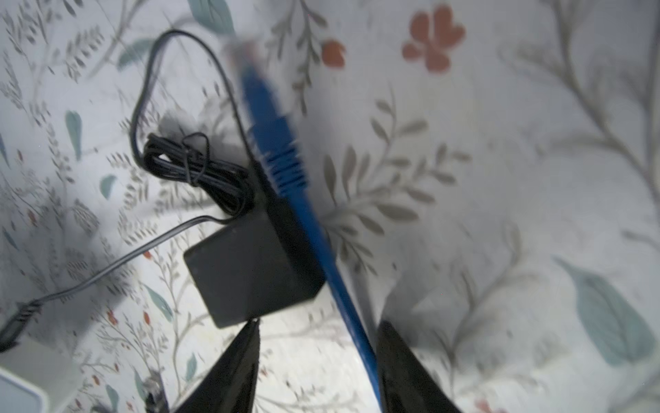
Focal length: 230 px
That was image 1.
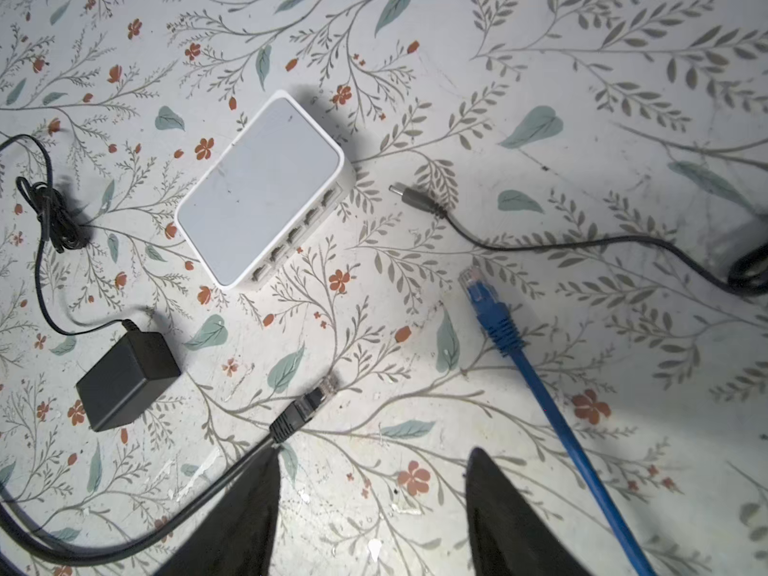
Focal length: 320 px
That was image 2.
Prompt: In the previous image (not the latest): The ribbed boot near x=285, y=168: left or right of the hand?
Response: Left.

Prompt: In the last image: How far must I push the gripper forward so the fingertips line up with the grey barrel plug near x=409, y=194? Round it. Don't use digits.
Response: Twelve centimetres.

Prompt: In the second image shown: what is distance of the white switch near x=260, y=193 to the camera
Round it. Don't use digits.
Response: Nineteen centimetres.

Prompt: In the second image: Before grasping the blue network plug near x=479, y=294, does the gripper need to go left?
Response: Nope.

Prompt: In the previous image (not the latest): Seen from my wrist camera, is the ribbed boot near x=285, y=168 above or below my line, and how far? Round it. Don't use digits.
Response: Up: six centimetres.

